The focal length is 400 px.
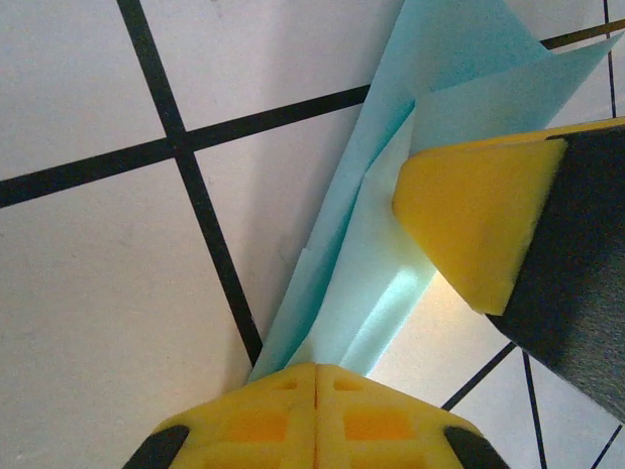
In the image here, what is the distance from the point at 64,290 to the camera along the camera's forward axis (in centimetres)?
6.7

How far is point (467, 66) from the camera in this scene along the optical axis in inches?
4.77

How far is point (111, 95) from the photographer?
0.228 ft

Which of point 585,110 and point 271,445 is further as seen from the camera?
point 585,110

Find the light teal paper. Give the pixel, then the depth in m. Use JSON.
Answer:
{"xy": [355, 286], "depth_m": 0.102}

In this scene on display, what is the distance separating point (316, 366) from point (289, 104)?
0.059 meters

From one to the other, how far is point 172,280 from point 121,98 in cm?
3.5

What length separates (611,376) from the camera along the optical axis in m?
0.062

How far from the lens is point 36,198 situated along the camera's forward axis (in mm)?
64

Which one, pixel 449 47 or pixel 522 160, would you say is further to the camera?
pixel 449 47

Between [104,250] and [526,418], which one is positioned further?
[526,418]

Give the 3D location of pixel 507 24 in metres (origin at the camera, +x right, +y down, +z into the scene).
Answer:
(0.064, -0.069, 0.131)

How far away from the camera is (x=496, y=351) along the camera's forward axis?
0.143 metres

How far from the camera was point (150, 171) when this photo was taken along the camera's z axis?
0.243 feet

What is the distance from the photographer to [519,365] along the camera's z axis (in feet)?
0.499

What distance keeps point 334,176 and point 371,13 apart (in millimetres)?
43

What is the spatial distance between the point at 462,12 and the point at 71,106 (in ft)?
0.361

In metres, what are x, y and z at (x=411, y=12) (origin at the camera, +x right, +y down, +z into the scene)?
(0.027, -0.060, 0.108)
